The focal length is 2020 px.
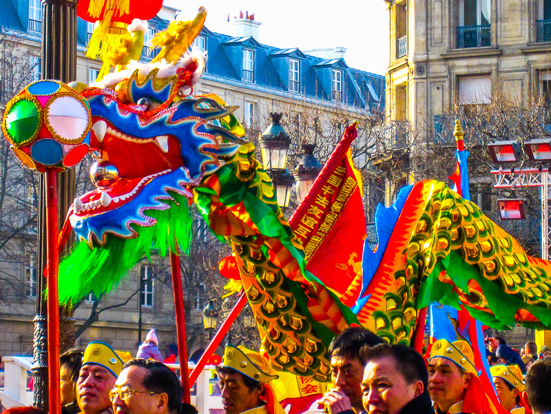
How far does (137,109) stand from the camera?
1083 centimetres

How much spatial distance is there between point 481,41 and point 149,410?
180 ft

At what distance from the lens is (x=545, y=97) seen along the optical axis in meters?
55.8

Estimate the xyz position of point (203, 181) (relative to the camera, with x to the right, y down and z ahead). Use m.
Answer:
(-0.41, -0.15, 11.35)

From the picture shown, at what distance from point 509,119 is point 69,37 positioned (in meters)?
39.6

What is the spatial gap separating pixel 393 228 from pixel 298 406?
4.78 feet

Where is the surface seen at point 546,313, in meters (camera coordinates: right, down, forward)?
(1.86, 0.73, 13.86)

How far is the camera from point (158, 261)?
2351 inches

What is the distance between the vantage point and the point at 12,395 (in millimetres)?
19343

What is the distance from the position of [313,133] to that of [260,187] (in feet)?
144

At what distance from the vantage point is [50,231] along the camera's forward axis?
9.29 m

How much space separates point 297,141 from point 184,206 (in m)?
41.3

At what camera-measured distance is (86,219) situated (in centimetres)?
1031

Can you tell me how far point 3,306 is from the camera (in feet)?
196

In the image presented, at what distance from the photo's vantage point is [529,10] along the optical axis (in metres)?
61.3

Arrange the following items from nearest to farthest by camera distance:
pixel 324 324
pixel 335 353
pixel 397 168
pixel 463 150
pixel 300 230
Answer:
pixel 335 353
pixel 324 324
pixel 300 230
pixel 463 150
pixel 397 168

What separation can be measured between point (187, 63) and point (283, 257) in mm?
1252

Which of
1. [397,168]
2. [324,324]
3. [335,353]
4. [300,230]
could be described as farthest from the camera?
[397,168]

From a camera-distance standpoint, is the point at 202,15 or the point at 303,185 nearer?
the point at 202,15

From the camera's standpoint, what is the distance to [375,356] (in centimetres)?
813

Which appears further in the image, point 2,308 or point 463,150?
point 2,308

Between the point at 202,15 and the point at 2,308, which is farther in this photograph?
the point at 2,308

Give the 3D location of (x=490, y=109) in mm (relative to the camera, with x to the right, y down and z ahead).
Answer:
(5599, -2535, 52467)
